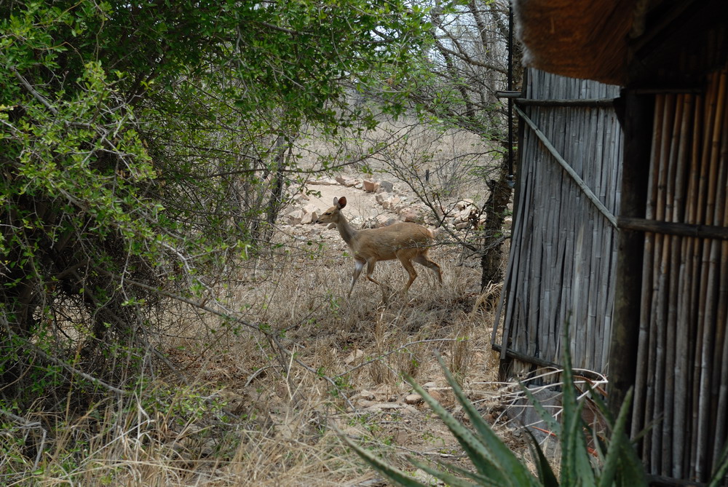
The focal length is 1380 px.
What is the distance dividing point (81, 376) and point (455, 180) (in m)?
10.6

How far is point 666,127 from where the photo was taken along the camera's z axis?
631cm

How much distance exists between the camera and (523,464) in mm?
5879

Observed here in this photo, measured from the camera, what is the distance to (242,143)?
13039mm

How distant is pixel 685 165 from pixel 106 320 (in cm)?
660

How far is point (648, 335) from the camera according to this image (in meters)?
6.43

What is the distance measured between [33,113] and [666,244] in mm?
3818

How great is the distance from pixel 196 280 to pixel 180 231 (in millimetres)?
2604

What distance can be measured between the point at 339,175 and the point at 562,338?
2622 centimetres

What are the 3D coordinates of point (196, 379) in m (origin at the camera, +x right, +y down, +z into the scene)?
(-1.23, 1.00, 10.12)

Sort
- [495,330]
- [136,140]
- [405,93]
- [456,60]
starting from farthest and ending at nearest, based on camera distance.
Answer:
[456,60], [495,330], [405,93], [136,140]

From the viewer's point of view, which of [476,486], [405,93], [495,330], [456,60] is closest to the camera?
[476,486]

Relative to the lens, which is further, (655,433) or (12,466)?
(12,466)

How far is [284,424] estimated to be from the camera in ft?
31.7

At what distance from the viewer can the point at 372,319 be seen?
1867cm

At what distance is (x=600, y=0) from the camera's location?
18.0ft

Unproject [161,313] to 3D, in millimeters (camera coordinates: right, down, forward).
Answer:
(-1879, 650, 12844)

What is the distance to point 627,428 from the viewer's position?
6691mm

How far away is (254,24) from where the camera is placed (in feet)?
32.9

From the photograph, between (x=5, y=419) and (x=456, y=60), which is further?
(x=456, y=60)

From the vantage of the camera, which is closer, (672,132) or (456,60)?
(672,132)

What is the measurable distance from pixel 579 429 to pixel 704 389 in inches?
30.8

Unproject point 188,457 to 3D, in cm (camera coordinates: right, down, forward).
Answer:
(-127, 155, 1001)
